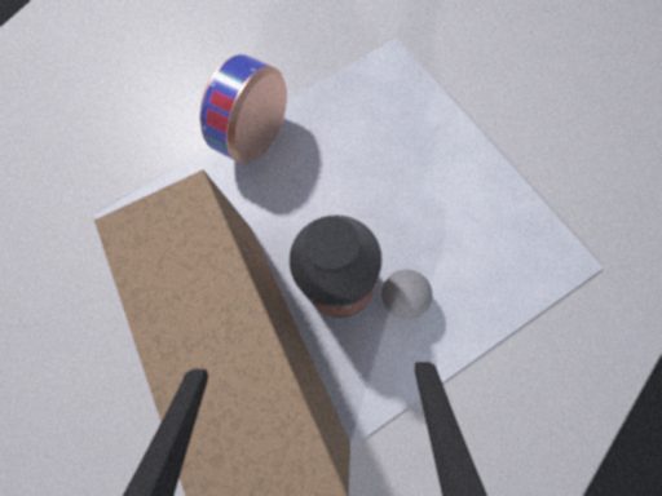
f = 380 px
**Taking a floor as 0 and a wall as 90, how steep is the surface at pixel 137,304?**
0°

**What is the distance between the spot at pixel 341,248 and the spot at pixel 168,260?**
10 cm

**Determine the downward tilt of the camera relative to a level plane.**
74°

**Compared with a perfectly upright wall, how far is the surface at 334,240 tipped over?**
90°

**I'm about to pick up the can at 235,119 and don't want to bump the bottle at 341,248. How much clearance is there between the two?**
10 cm

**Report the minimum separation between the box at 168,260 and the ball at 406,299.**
7 cm

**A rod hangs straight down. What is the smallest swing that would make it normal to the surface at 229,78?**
1°

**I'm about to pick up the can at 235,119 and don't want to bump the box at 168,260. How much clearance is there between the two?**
5 cm

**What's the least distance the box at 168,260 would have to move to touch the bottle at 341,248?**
2 cm

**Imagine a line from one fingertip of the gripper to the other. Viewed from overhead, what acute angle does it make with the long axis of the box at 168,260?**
65°

